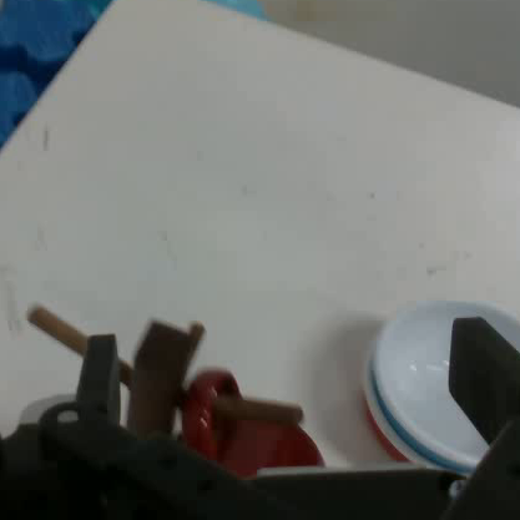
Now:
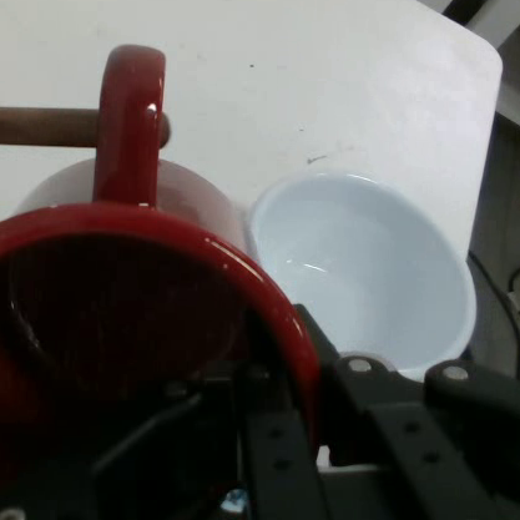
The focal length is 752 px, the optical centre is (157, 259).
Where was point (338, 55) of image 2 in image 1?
[448, 172]
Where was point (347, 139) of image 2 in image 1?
[461, 247]
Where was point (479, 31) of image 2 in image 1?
out of view
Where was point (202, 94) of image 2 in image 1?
[331, 225]
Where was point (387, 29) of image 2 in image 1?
[492, 140]
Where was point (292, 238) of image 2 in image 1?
[414, 350]
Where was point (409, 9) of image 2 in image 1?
[513, 118]
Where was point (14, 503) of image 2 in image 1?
on the gripper
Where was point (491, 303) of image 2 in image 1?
out of view
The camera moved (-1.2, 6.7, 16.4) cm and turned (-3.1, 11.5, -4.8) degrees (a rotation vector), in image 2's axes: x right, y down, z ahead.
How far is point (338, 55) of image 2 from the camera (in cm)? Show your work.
In image 1: (448, 172)
Lens distortion: small
Without the rotation = (448, 172) rotated by (3.1, -11.5, 4.8) degrees = (294, 154)
Shift in y = 154 − 55 = 99 px
Pixels from centre = 154 − 259 = -105 px
Depth = (focal length × move down − pixels from centre × move ahead) / shift = (752 × 6.7 − (-105) × 16.4) / 99 = (5038.4 − (-1722)) / 99 = 6760.4 / 99 = 68.3 cm
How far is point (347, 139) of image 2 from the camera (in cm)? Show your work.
In image 1: (461, 247)
Lens distortion: small
Without the rotation = (461, 247) rotated by (3.1, -11.5, 4.8) degrees = (299, 226)
Shift in y = 226 − 139 = 87 px
Pixels from centre = 226 − 259 = -33 px
Depth = (focal length × move down − pixels from centre × move ahead) / shift = (752 × 6.7 − (-33) × 16.4) / 87 = (5038.4 − (-541.2)) / 87 = 5579.6 / 87 = 64.1 cm
